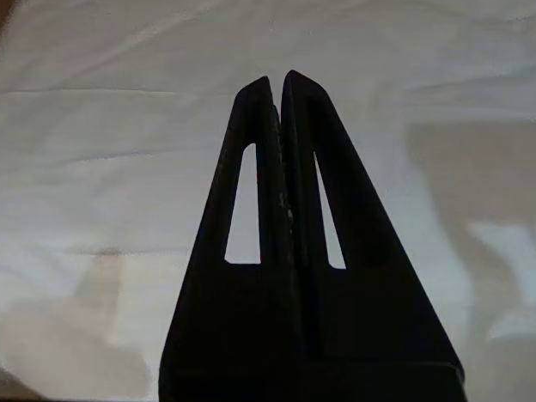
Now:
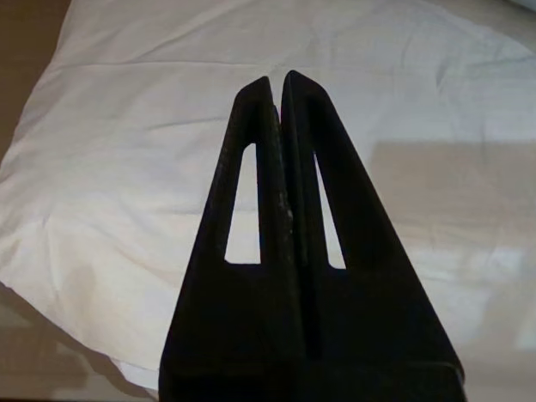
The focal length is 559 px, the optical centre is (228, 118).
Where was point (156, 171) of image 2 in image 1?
[69, 208]
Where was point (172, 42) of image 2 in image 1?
[99, 67]
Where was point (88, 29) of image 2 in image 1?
[15, 52]
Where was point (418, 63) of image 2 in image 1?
[354, 89]
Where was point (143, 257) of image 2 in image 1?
[55, 299]
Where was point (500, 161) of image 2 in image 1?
[429, 196]
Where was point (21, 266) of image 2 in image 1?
out of view
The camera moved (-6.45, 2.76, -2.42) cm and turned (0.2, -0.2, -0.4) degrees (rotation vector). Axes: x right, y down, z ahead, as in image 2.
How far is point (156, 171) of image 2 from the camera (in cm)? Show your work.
In image 1: (69, 208)
Lens distortion: small
With the camera's turn undone = (69, 208) rotated by (-0.2, 0.2, 0.4) degrees = (70, 209)
Disparity in x = 70 - 156 = -86 px
Pixels from centre = 70 - 228 = -158 px
Depth = (focal length · move right - pixels from centre · move ahead) / disparity = (559 · (-6.45) - (-158) · (-2.42)) / (-86) = (-3605.55 - 382.36) / (-86) = -3987.91 / (-86) = 46.4 cm
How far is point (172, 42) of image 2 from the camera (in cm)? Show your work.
In image 1: (99, 67)
Lens distortion: small
With the camera's turn undone = (99, 67) rotated by (-0.2, 0.2, 0.4) degrees = (101, 68)
Disparity in x = 101 - 172 = -71 px
Pixels from centre = 101 - 228 = -127 px
Depth = (focal length · move right - pixels from centre · move ahead) / disparity = (559 · (-6.45) - (-127) · (-2.42)) / (-71) = (-3605.55 - 307.34) / (-71) = -3912.89 / (-71) = 55.1 cm
